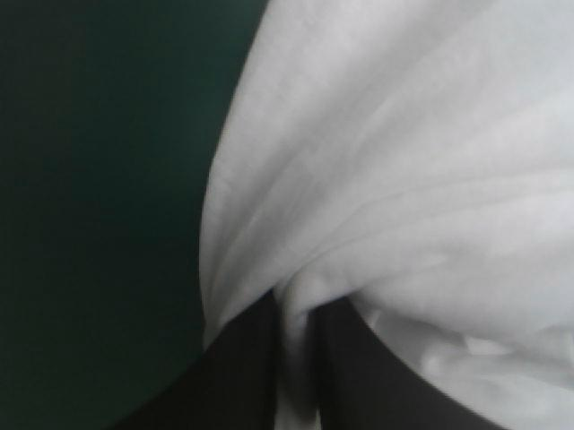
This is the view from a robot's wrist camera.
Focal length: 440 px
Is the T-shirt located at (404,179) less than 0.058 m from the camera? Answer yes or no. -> no
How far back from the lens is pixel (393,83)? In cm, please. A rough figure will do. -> 11 cm
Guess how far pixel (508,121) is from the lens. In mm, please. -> 108 mm
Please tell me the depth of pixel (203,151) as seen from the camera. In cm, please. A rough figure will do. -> 11 cm
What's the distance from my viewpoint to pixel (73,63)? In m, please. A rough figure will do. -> 0.11 m
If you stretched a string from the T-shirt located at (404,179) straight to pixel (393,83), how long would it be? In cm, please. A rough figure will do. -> 2 cm
